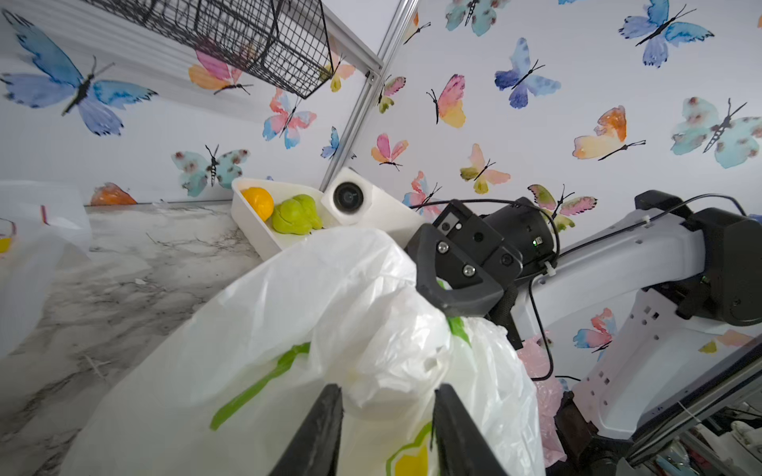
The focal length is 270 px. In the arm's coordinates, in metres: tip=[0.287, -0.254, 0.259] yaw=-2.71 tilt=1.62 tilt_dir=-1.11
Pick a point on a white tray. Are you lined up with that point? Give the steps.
White tray: at (268, 242)
Going straight down, the gripper lands at: (384, 393)
Offset right in the image ≈ -0.126 m
Offset up in the image ≈ 0.345 m
Image right, in the arm's axes = (cos(yaw), sin(yaw)) = (cos(-2.71), sin(-2.71)) = (-0.908, -0.418)
Image up, in the arm's axes = (-sin(yaw), cos(yaw)) = (0.418, -0.908)
Move = offset right × image right + offset up × image up = -0.126 × (-0.908, -0.418) + 0.345 × (0.418, -0.908) = (0.259, -0.261) m
Goal = tip + move = (0.287, -0.254) + (0.259, -0.261) = (0.546, -0.515) m
Length of the move = √(0.259² + (-0.261)²) = 0.368 m
Lined up (within 0.02 m)? 0.368 ≥ 0.02, so no
